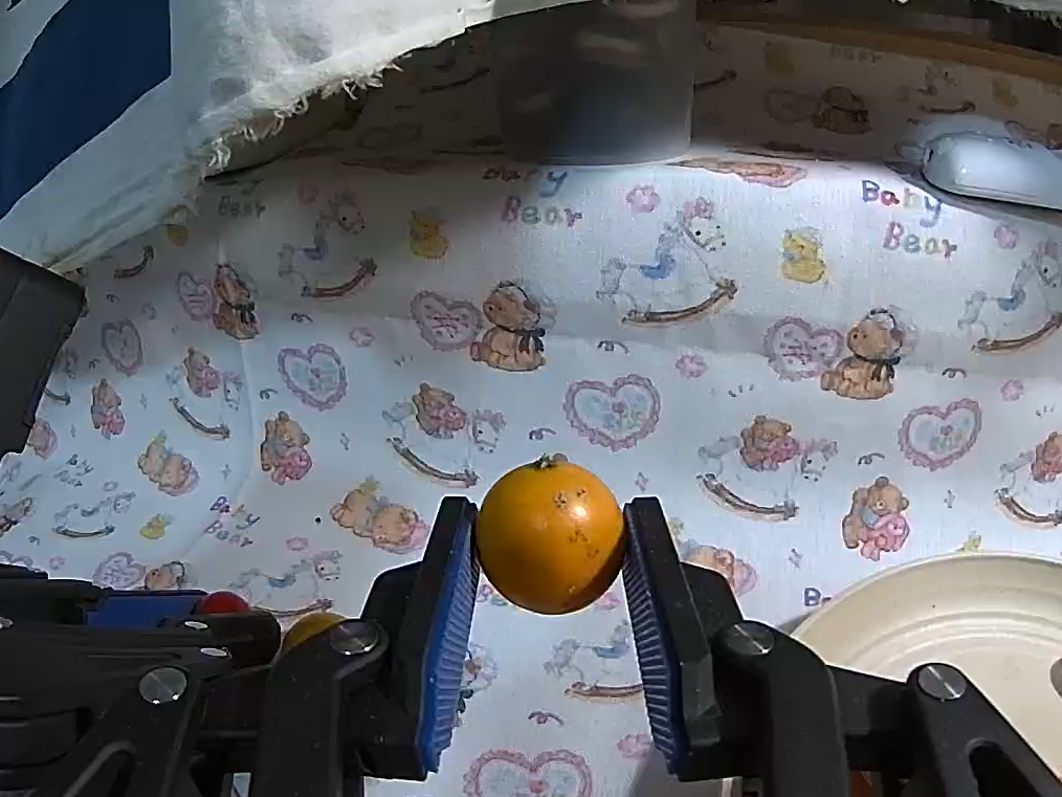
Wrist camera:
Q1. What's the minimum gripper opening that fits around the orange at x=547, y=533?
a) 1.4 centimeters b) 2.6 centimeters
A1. b

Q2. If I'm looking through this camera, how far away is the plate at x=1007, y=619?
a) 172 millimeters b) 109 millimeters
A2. a

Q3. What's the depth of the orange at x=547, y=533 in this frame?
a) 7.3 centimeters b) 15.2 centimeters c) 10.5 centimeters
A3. c

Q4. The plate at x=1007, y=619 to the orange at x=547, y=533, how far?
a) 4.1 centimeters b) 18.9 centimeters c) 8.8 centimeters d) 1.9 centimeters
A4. b

